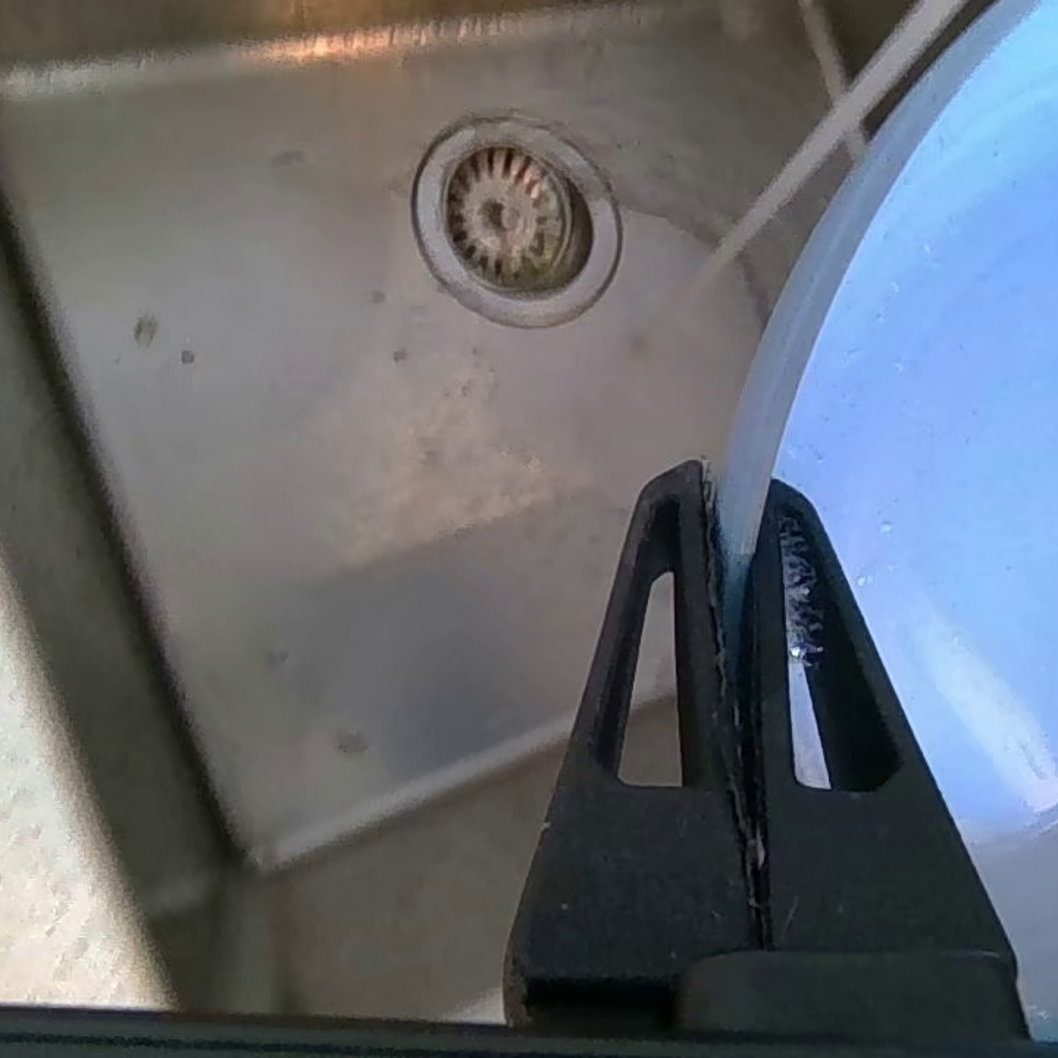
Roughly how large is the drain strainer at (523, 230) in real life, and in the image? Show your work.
Physical size ≈ 11.9 cm
Edges: (435, 142), (594, 301)
Size in pixels = sqrt((594 - 435)^2 + (301 - 142)^2) = 225 px
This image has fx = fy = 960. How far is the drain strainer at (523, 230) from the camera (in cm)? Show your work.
Distance from the camera = focal length * physical size / size in pixels = 960 * 11.9 / 225 = 50.8 cm
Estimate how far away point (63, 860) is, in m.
0.23
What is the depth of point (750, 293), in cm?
58.1
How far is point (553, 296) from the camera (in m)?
0.53
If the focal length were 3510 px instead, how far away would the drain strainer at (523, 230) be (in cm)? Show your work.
Distance from the camera = focal length * physical size / size in pixels = 3510 * 11.9 / 225 = 185.6 cm
